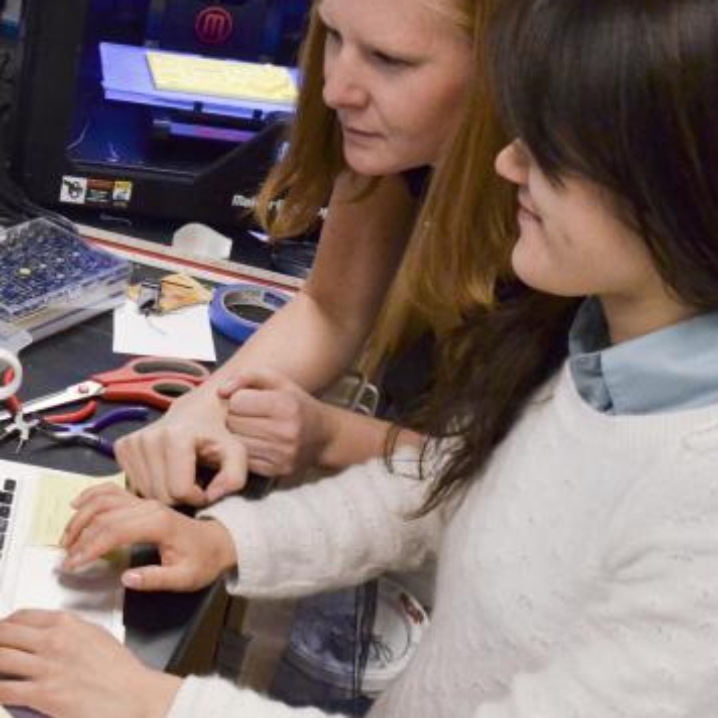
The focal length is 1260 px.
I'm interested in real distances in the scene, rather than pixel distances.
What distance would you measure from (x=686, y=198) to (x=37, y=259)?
32.2 inches

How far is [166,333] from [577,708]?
2.30ft

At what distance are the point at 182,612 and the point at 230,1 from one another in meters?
0.86

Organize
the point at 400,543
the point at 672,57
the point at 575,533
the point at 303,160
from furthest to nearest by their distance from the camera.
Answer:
the point at 303,160, the point at 400,543, the point at 575,533, the point at 672,57

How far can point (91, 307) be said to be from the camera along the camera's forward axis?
1332 mm

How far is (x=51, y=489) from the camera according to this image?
104 centimetres

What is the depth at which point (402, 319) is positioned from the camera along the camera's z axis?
128cm

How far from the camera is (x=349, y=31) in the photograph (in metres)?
1.13

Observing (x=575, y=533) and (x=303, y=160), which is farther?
(x=303, y=160)

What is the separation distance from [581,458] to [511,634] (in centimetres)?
13

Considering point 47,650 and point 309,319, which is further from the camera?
point 309,319

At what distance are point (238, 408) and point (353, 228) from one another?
28 cm

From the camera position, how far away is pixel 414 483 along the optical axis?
112cm

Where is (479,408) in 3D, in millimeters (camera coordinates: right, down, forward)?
(95, 39, 997)

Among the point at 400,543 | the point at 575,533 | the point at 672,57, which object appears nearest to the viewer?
the point at 672,57

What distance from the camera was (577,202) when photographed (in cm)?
78

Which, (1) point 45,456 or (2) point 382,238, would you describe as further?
(2) point 382,238

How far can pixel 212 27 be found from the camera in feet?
5.11

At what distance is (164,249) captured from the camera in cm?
147

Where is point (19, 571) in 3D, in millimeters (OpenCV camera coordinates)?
(-255, 160, 951)

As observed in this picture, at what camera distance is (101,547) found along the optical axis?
95 cm

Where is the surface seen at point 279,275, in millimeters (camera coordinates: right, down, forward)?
(-95, -100, 1512)

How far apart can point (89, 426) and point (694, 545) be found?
1.99 feet
